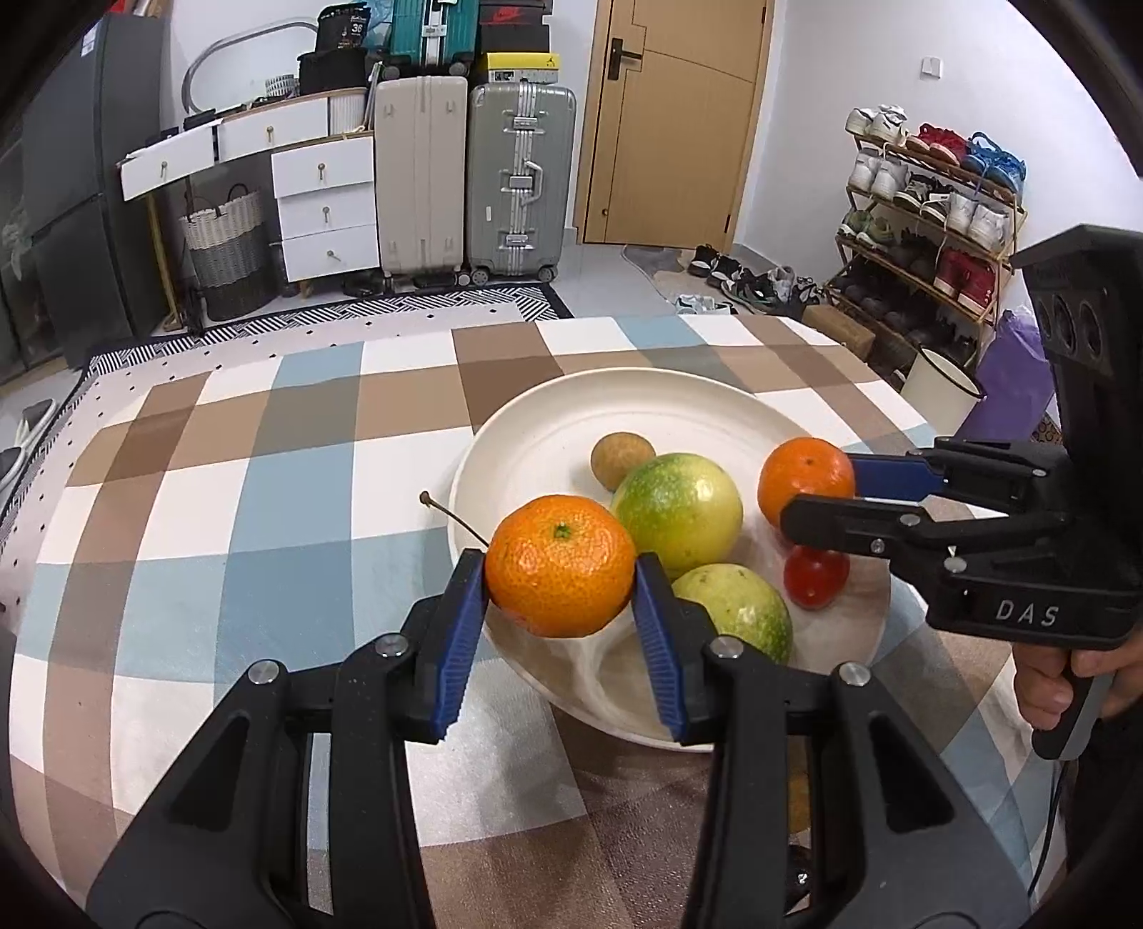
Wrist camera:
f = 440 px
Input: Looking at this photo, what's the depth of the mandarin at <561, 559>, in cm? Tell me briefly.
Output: The range from the camera to the mandarin at <561, 559> is 10.3 cm.
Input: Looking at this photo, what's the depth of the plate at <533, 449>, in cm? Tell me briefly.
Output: Relative to the camera, the plate at <533, 449> sits at a depth of 24.3 cm.
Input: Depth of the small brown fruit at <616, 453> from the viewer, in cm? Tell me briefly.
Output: Along the camera's viewing axis, the small brown fruit at <616, 453> is 22.3 cm out.
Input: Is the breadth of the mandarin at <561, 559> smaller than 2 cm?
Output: no
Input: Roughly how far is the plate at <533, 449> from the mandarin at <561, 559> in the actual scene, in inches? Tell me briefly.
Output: distance from the plate at <533, 449> to the mandarin at <561, 559> is roughly 5.6 in
